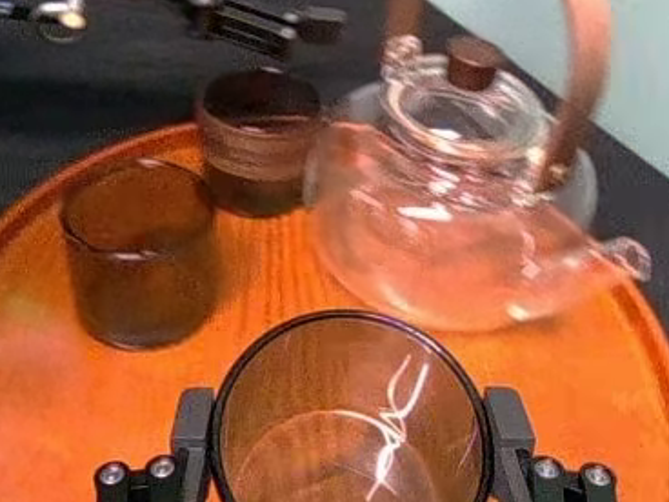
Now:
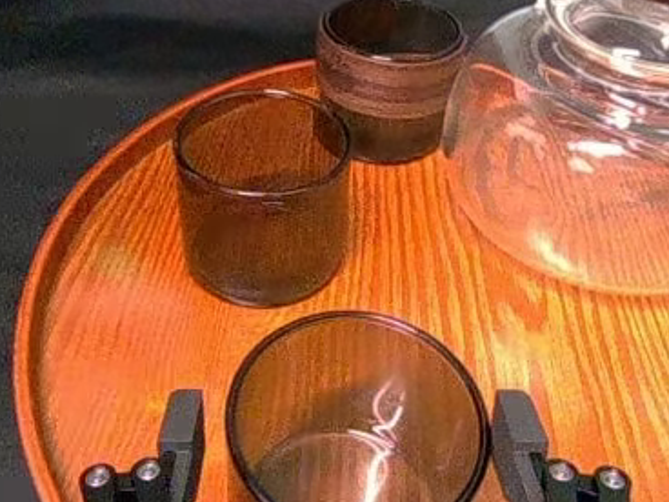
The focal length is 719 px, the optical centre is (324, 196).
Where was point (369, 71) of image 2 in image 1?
[240, 141]
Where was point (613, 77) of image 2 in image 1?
[434, 152]
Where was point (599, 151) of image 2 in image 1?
[425, 214]
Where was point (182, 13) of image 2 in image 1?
[83, 74]
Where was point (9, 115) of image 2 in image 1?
out of view
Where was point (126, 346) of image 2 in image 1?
[19, 388]
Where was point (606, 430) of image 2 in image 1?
hidden
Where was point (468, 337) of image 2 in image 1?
hidden
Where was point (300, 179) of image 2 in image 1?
[179, 235]
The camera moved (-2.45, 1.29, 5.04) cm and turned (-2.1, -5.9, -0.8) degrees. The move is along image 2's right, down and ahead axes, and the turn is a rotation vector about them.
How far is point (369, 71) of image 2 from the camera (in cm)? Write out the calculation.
Match in image 1: (240, 141)
Lens distortion: small
Without the rotation = (240, 141) rotated by (2.1, 5.9, 0.8) degrees = (315, 114)
Shift in x = 315 - 369 = -54 px
Pixels from centre = 315 - 324 = -9 px
Depth = (focal length * move right - pixels from centre * move ahead) / shift = (719 * (-2.45) - (-9) * 5.04) / (-54) = (-1761.55 - (-45.36)) / (-54) = -1716.19 / (-54) = 31.8 cm
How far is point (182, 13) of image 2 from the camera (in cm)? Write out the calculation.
Match in image 1: (83, 74)
Lens distortion: small
Without the rotation = (83, 74) rotated by (2.1, 5.9, 0.8) degrees = (163, 48)
Shift in y = 48 - 13 = 35 px
Pixels from centre = 48 - 196 = -148 px
Depth = (focal length * move down - pixels from centre * move ahead) / shift = (719 * 1.29 - (-148) * 5.04) / 35 = (927.51 - (-745.92)) / 35 = 1673.43 / 35 = 47.8 cm
